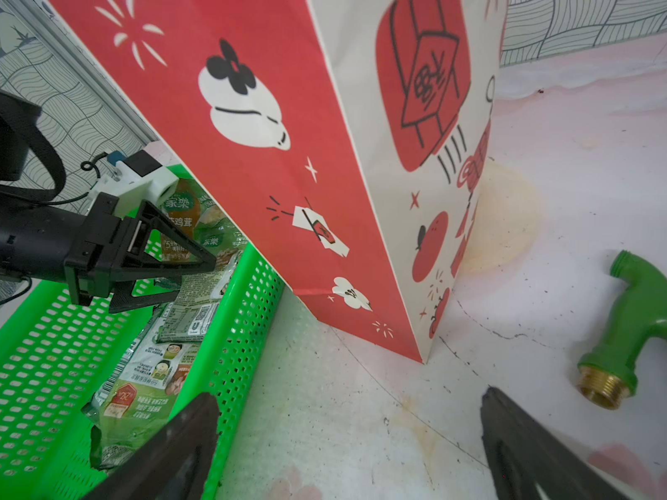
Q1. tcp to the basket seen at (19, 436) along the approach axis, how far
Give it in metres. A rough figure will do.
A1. 0.09 m.

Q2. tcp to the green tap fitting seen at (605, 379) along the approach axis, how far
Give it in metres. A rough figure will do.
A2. 0.05 m.

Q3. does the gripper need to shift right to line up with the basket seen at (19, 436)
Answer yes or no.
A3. No.

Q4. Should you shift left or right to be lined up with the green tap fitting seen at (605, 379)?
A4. Right.

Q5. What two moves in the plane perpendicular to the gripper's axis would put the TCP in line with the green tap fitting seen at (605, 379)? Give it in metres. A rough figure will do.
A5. Right: 0.15 m, then down: 0.05 m.

